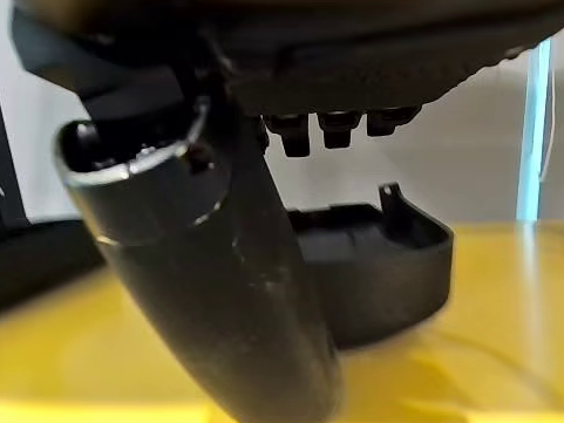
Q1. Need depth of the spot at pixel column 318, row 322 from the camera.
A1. About 7.9 cm

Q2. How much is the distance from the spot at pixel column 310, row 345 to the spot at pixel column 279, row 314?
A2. About 1.5 cm

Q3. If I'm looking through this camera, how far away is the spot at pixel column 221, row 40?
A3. About 4.8 cm

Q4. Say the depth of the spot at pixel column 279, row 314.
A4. About 6.6 cm

